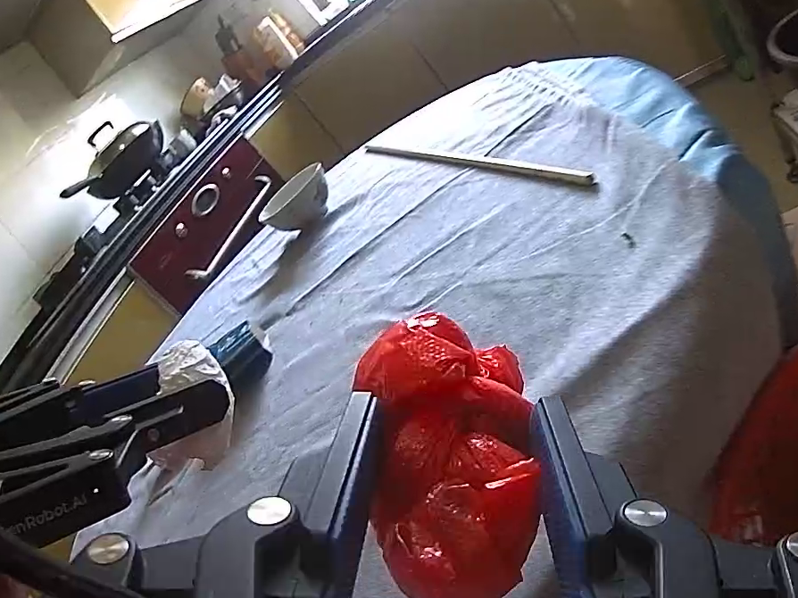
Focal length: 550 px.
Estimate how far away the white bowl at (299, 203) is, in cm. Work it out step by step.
True size ≈ 9.9 cm
Edge pixels: (274, 228), (325, 177)
Size in the image = √((325 - 274)² + (228 - 177)²) = 72 px
Depth = focal length · true size / size in the image = 550 · 9.9 / 72 = 75.6 cm
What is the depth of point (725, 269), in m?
0.251
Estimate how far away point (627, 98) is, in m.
0.457
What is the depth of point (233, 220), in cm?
125.1
